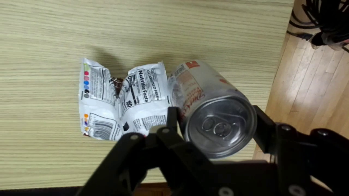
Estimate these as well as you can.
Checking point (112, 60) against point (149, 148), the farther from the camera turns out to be point (112, 60).
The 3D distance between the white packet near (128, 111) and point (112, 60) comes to 6.7 cm.
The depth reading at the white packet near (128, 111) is 24.1 cm.
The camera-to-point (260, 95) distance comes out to 29.1 cm.
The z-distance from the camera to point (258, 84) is 28.3 cm.
